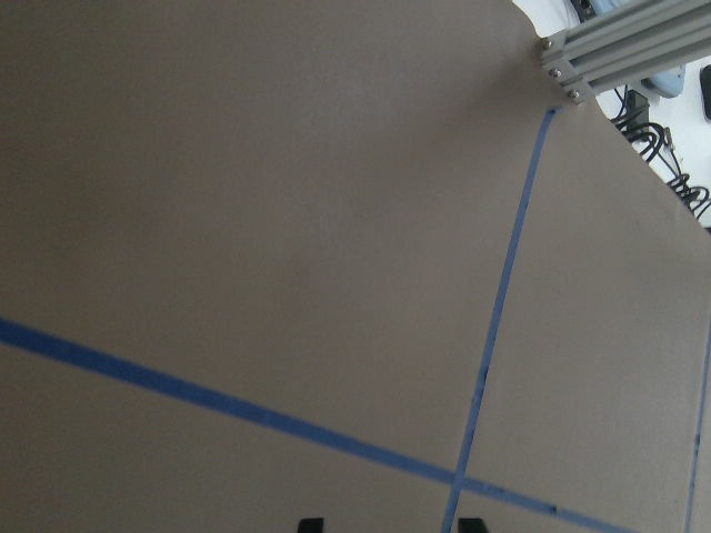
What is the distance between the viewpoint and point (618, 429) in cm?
49.7

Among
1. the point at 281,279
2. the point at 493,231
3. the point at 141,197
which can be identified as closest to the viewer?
the point at 141,197

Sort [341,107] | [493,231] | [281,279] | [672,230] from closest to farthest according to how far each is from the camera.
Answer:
1. [281,279]
2. [341,107]
3. [493,231]
4. [672,230]

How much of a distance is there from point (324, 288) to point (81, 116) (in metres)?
0.154

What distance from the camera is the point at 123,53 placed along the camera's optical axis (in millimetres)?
253

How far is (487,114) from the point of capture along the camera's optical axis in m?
0.410

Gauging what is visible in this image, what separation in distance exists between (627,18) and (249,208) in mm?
366

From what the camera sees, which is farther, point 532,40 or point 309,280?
point 532,40

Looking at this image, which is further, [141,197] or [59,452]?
[141,197]

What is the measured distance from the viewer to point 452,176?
1.257ft

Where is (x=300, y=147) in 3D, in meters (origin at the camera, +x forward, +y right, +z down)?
(0.308, -0.033, -0.073)

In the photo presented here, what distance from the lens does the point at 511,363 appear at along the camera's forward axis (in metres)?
0.407

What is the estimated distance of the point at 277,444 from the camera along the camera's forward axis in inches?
11.29

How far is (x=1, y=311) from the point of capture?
0.218 m

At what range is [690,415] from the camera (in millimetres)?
596

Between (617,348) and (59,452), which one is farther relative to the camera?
(617,348)

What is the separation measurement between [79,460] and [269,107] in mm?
205

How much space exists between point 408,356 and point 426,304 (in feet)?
0.128

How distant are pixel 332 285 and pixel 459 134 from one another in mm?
164

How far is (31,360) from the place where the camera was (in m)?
0.223

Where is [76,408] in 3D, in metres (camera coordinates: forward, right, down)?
(0.232, -0.126, 0.062)

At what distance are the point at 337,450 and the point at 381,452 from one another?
0.034 m

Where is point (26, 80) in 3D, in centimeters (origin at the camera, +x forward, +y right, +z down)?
(22.8, -14.6, -8.4)
